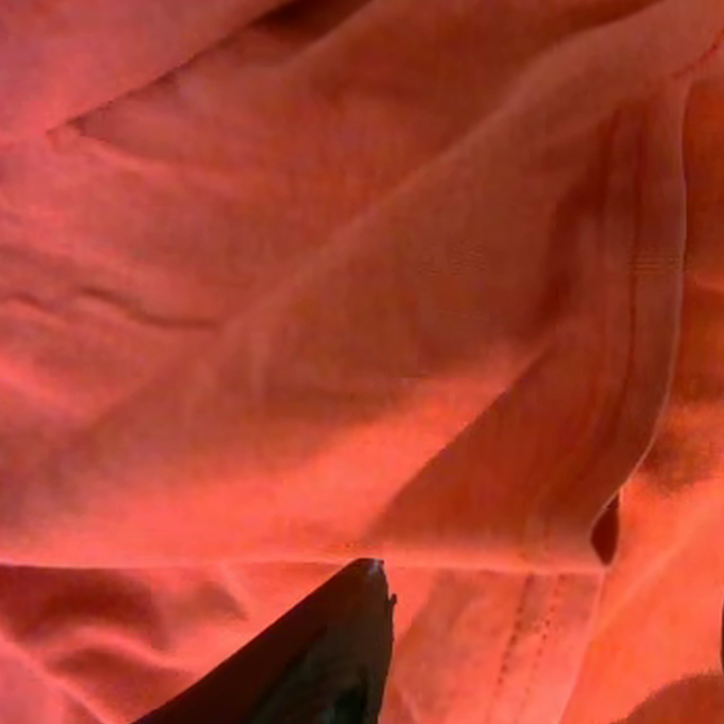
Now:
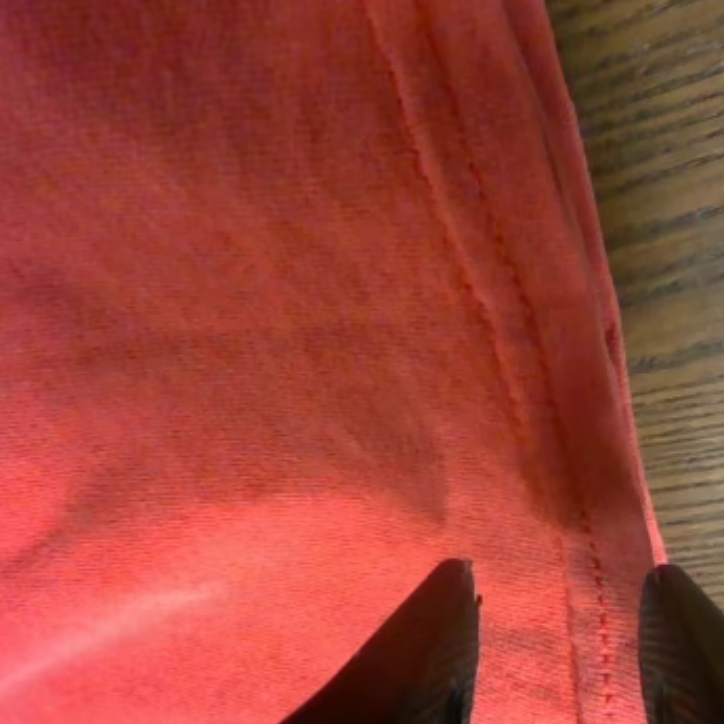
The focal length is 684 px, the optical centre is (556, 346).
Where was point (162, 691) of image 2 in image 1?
out of view
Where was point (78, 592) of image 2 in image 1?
out of view
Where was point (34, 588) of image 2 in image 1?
out of view
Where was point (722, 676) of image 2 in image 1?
on the gripper
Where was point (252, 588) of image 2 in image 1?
out of view
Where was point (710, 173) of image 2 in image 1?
out of view
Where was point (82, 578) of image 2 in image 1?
out of view
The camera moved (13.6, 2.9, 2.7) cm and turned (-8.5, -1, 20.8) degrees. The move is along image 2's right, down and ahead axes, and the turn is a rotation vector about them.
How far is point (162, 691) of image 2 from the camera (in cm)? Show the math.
Match in image 1: out of view, so can't triangulate
Estimated depth ~ 14.7 cm
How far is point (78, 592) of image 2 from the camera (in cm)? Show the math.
Match in image 1: out of view, so can't triangulate
Estimated depth ~ 13.3 cm
